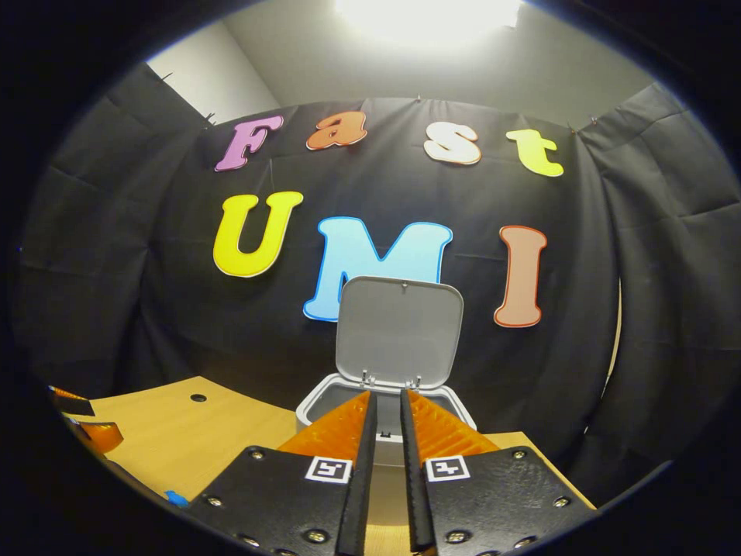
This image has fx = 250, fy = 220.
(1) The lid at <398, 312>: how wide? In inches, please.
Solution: 7.5
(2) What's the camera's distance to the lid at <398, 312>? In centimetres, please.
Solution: 37.4
